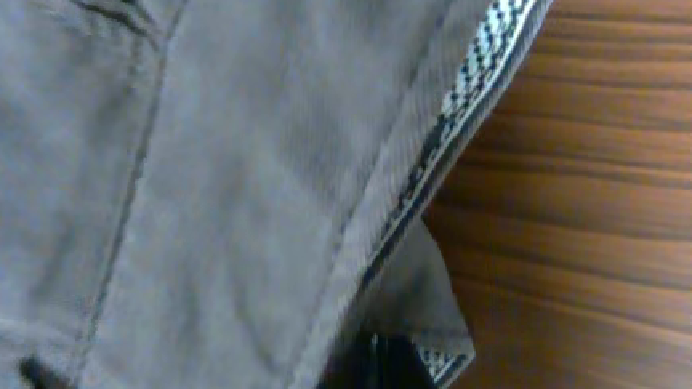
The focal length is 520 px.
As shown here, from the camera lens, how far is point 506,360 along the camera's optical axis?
97 millimetres

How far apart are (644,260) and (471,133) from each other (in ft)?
0.120

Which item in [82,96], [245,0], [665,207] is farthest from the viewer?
[82,96]

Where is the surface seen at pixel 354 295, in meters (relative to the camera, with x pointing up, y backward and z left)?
(-0.019, -0.101, -0.002)

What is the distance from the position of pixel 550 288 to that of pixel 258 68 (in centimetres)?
7.5

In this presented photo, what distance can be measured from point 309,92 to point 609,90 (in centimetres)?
5.7

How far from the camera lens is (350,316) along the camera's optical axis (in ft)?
0.330

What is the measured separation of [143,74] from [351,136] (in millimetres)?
59

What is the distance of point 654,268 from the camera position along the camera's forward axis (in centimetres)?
8.6

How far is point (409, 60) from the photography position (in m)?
0.096

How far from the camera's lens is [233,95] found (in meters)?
0.117

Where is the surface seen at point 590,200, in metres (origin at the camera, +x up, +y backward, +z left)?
(-0.001, -0.089, -0.043)

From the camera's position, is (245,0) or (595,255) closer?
(595,255)

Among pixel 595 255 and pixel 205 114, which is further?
pixel 205 114

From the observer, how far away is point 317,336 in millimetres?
106

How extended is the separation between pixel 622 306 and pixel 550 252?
1.5 centimetres

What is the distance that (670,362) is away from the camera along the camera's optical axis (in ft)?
0.280

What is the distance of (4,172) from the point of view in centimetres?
14.9

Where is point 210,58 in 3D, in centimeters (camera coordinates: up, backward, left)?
(3.1, -11.9, 3.1)

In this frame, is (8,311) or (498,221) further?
(8,311)

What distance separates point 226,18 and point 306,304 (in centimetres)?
6.5

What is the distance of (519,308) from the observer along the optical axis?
95mm

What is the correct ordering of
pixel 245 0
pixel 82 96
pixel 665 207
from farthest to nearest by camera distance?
pixel 82 96, pixel 245 0, pixel 665 207
